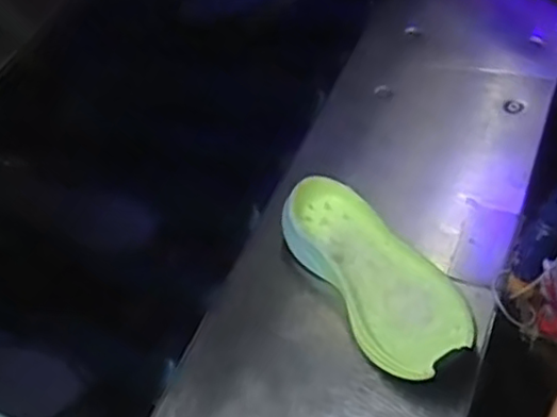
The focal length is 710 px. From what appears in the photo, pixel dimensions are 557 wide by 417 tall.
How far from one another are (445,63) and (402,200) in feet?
0.742

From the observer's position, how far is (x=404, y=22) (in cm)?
87.3

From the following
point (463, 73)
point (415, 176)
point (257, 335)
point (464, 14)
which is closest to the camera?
point (257, 335)

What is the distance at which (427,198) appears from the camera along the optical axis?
0.675 metres

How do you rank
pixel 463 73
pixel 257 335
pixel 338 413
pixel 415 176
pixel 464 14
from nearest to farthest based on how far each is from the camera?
pixel 338 413 < pixel 257 335 < pixel 415 176 < pixel 463 73 < pixel 464 14

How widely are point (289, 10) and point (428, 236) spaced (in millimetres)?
386

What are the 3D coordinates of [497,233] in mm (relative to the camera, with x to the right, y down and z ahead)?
(197, 22, 632)

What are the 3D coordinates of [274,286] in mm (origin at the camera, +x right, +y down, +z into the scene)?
(-4, 72, 654)

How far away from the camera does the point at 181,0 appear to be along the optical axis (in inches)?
42.62

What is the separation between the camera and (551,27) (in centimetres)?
81.8

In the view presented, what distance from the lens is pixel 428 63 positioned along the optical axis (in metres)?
0.817

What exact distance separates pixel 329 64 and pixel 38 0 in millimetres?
452

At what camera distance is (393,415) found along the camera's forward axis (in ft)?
1.766

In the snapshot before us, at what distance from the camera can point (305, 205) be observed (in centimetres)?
65.7

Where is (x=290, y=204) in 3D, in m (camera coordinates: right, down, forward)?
(0.011, -0.003, 0.651)

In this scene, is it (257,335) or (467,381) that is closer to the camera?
(467,381)

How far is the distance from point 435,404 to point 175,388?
0.218 m

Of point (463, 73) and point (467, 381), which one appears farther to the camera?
point (463, 73)

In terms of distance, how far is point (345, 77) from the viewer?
85.3 centimetres

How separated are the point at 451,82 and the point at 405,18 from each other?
13.3 centimetres

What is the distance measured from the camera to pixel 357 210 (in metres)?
0.646

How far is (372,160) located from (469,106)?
13.7 centimetres
